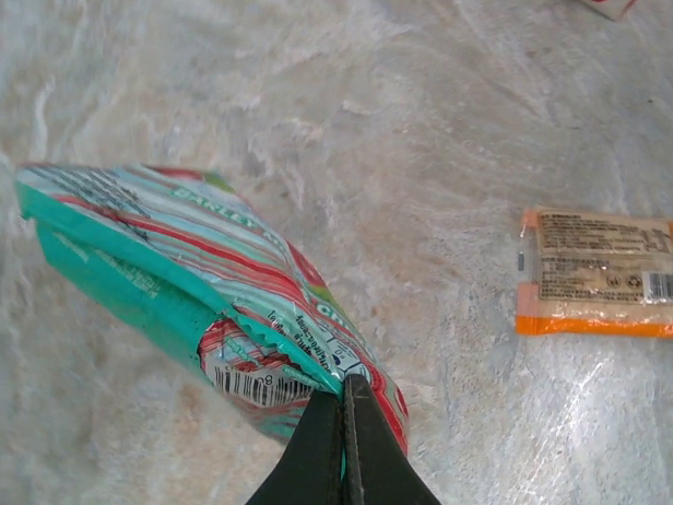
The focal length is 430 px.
Question: Determine whether the small orange bar at (601, 273) or the teal packet at (198, 294) is closer to the camera.
Answer: teal packet

Question: does the camera sit more than 20 inches from the surface at (659, 173)
Answer: no

Question: I need the depth offset of the surface at (603, 126) relative to the surface at (250, 330), please. [inches] Number only.
Answer: 8.1

Question: Depth of the surface at (629, 303) from the viewer in inches? Number only.
Answer: 9.6

Question: How far is the surface at (629, 303) to the small orange bar at (601, 273) in inches? Number only.
Answer: 0.9

Question: Tell me how far into the scene the surface at (257, 101) sits, measured from the camera. [inches] Number only.
Answer: 11.7

